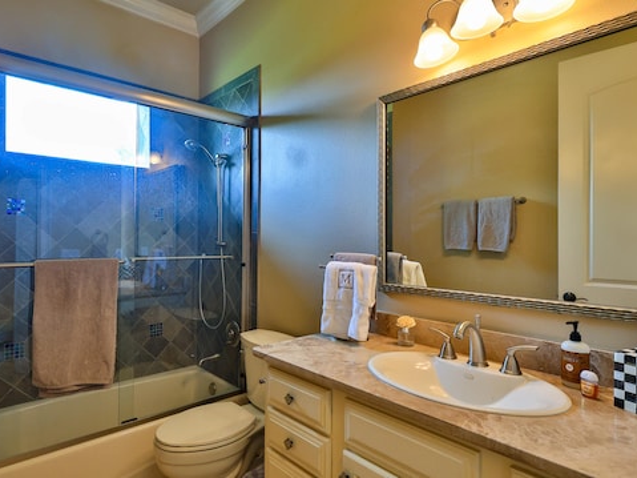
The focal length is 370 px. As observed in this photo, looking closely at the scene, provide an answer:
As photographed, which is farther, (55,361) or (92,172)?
(92,172)

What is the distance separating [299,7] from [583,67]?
147cm

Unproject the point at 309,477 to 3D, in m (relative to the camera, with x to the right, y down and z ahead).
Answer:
(-0.03, 0.76, 1.19)

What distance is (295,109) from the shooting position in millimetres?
2094

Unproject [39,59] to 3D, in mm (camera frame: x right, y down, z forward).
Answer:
(-1727, -1109, 2161)

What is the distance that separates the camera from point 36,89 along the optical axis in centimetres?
179

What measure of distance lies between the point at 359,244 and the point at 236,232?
42.1 inches

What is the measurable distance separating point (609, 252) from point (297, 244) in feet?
4.44

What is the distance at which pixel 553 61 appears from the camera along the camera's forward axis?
4.02 feet

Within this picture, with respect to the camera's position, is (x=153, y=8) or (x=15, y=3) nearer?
(x=15, y=3)

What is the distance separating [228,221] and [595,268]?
2006mm

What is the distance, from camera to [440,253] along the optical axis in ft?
4.88

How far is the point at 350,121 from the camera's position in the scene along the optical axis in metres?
1.80

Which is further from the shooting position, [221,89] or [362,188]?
[221,89]

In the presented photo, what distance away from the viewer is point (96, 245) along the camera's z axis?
211cm

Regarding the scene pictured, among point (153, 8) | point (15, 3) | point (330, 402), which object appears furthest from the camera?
point (153, 8)

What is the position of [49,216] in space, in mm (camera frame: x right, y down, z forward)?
(-1548, -130, 2018)

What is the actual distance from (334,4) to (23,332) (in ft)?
7.77

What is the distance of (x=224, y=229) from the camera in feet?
8.34

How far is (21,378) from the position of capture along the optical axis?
1899 mm

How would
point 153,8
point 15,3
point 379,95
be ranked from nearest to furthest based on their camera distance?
point 379,95 → point 15,3 → point 153,8

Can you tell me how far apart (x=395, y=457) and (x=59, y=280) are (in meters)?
1.83

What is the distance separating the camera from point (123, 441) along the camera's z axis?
5.99 ft
